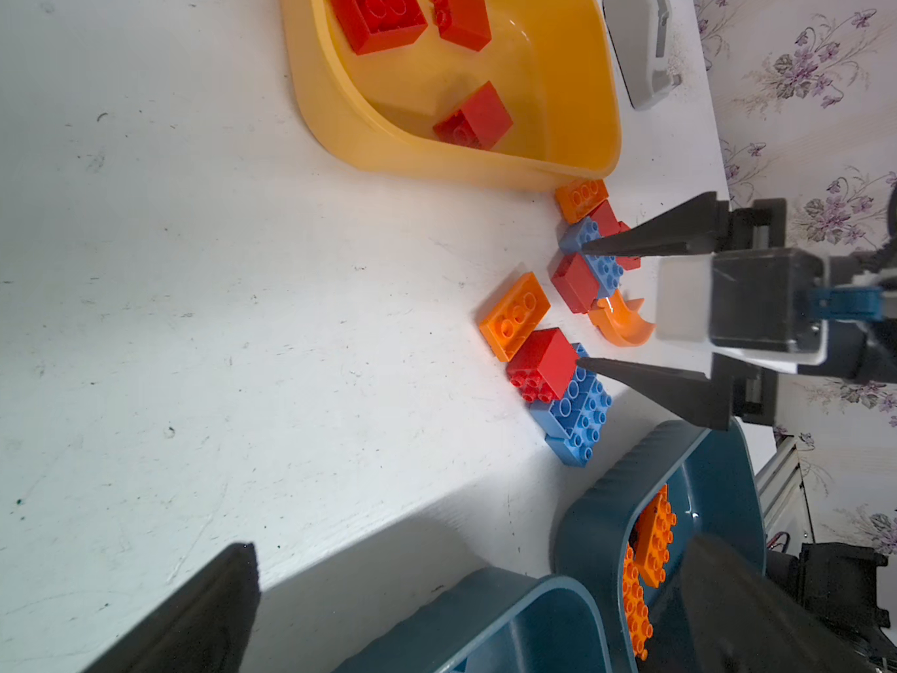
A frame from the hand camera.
Query: How far is the blue brick at pixel <608, 280> beyond where the jaws currently end, along the gripper axis (meters)? Return JSON.
Result: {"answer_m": 0.298}
Query: Vertical offset of the yellow tub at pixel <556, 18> w.r.t. gripper axis, tool frame. Answer in meters. Return JSON. Positive means down.
Result: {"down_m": -0.128}
Query: gripper to the yellow tub: go left or go right? Return JSON.
Result: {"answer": "right"}
Query: Is the blue brick at pixel <608, 280> right of the gripper or left of it? Return JSON.
Result: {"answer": "right"}
Query: The yellow tub: how far in front of the fingers, along the direction the hand points (meters)? Return JSON.
Result: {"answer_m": 0.360}
